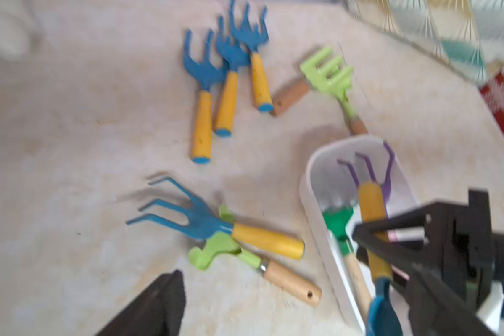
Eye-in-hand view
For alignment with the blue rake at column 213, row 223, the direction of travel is left.
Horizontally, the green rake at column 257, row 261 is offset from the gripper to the left.
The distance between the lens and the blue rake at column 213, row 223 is 35.2 centimeters.
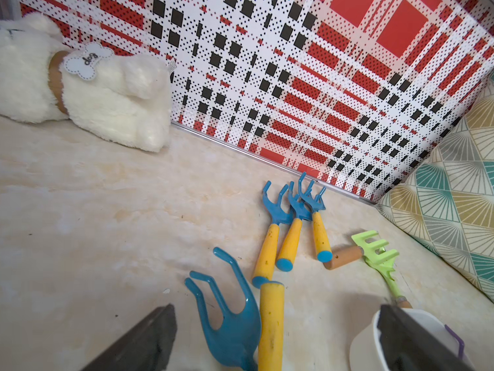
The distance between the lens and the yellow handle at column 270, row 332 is 20.0 centimeters.
